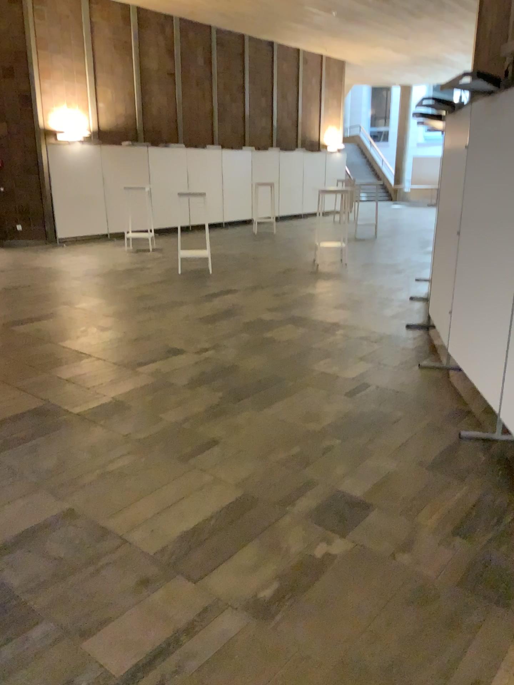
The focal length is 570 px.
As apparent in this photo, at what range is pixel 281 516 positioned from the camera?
8.46ft

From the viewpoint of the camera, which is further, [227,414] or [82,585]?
[227,414]

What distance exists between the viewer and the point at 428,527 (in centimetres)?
249

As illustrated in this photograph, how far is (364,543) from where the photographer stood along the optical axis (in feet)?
7.86

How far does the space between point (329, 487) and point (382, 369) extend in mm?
1771

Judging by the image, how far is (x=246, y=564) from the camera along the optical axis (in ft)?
7.45

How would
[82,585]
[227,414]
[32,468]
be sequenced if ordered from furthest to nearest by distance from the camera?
[227,414] → [32,468] → [82,585]

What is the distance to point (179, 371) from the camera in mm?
4328

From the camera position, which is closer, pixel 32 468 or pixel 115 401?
pixel 32 468

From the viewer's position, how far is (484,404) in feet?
11.7

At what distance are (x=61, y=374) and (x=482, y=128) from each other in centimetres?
337

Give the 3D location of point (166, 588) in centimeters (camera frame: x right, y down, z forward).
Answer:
(-34, 95, 213)

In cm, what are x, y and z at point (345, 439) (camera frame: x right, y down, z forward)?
(52, 60, 330)

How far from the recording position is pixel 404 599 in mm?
2078

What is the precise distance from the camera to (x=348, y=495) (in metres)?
2.75

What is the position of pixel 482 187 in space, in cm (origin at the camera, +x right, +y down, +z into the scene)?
(146, -96, 369)

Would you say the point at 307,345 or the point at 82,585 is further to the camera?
the point at 307,345

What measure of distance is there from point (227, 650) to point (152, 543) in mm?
670

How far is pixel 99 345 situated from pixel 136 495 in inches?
94.9

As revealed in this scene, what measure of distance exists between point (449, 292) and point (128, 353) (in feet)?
8.47

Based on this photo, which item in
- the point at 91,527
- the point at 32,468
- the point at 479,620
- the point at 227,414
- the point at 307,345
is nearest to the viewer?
the point at 479,620

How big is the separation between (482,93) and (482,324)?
1448 mm

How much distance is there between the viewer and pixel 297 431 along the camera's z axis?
11.1 ft
